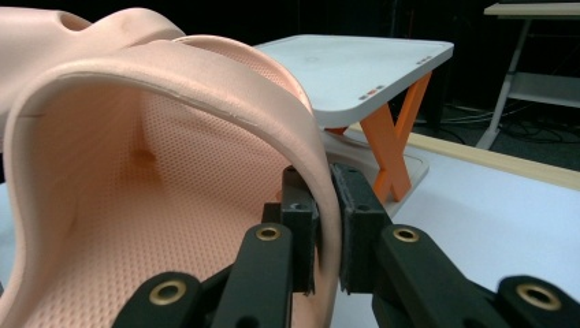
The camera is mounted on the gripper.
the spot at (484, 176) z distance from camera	41.1 centimetres.
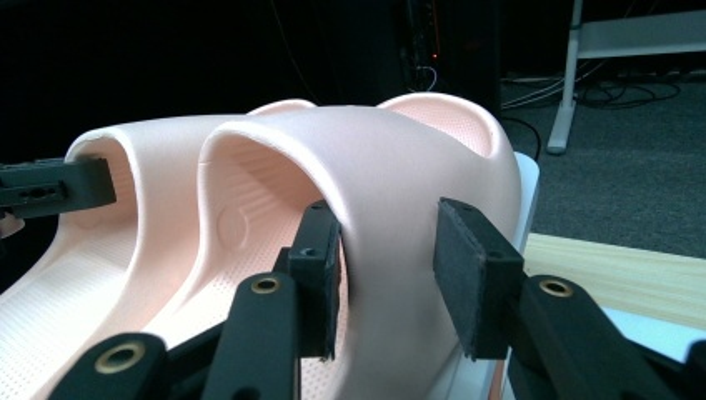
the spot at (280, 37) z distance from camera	133.1 centimetres.
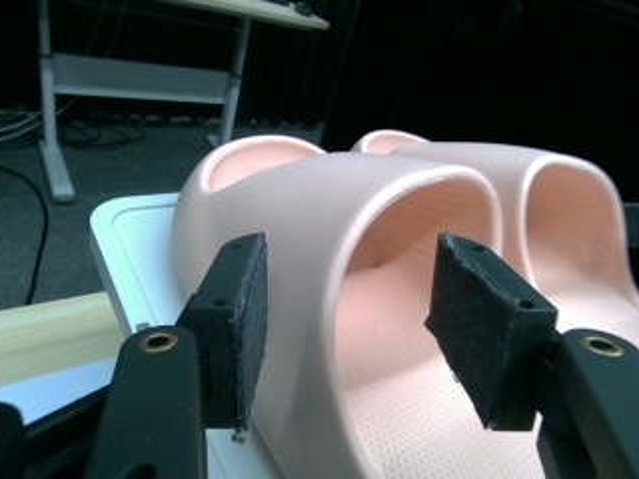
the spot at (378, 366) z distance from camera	14.1 centimetres.
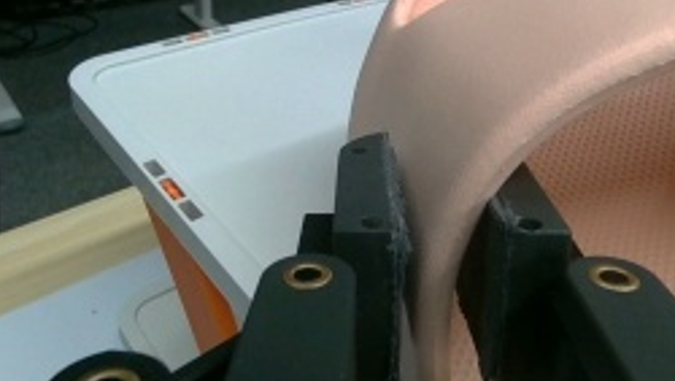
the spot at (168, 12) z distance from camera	221.2 centimetres.
